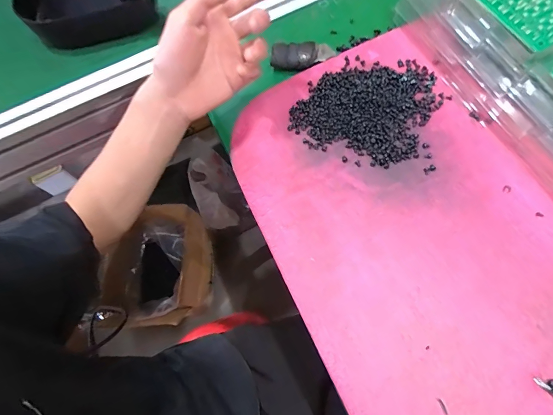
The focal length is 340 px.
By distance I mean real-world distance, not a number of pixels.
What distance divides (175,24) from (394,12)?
0.262m

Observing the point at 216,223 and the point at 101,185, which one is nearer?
the point at 101,185

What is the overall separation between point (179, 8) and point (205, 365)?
407mm

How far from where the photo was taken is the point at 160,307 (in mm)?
845

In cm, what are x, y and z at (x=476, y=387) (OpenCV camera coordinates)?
(15.3, 13.7, 26.2)

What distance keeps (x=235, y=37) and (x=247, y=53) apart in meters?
0.049

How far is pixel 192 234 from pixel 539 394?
86.5 cm

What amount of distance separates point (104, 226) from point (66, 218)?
0.128 ft

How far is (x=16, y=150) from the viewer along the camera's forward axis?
1.526 feet

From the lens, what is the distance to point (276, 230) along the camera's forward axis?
328mm

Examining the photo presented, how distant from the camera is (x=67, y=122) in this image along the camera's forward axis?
0.456 m

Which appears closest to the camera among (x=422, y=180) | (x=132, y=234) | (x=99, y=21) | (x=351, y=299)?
(x=351, y=299)

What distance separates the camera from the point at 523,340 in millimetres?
270

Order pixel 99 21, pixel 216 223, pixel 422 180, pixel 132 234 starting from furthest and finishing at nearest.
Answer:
pixel 132 234, pixel 216 223, pixel 99 21, pixel 422 180

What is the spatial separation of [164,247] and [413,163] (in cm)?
85.2

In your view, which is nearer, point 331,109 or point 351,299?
point 351,299

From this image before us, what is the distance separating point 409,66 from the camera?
37.4 cm

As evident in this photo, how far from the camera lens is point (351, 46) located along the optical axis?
0.398 metres

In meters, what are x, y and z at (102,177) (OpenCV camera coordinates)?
(-0.186, -0.032, 0.367)

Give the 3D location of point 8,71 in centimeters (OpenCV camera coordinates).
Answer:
(-81.4, -41.4, 104.1)

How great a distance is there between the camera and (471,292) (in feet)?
0.945

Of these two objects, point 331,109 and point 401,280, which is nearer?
point 401,280

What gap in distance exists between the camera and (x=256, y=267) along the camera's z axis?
1.136 m
